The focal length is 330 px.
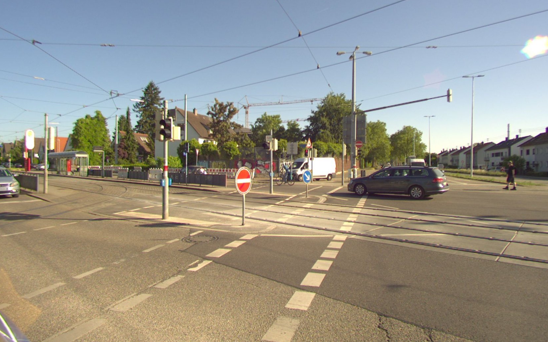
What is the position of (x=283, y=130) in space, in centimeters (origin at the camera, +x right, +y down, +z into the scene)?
(176, -752, 6282)

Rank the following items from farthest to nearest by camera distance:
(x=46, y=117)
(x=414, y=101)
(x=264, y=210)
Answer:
(x=414, y=101), (x=46, y=117), (x=264, y=210)

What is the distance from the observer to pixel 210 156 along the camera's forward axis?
3991cm

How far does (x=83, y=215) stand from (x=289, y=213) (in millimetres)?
6393

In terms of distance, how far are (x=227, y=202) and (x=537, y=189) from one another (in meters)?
19.3

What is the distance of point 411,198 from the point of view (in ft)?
50.8

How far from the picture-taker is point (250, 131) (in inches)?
3066

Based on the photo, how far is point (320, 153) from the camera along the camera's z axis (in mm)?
41397

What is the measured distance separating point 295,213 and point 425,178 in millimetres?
7472

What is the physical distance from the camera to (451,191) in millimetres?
14296

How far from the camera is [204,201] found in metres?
14.3

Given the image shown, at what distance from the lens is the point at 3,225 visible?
841 centimetres

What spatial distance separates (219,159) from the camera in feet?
130

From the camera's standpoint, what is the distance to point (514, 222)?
29.2 ft

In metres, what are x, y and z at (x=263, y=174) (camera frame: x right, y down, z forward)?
(-1.26, 0.38, 39.10)

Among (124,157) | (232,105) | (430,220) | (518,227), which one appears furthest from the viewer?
(124,157)

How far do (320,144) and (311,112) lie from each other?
69.3 feet

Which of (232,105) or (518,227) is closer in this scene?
(518,227)

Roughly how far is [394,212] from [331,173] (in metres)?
25.2

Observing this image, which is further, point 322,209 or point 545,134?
point 545,134

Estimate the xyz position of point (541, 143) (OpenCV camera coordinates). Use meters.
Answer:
(56.93, -5.71, 71.35)

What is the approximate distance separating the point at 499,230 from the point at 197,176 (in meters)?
19.1
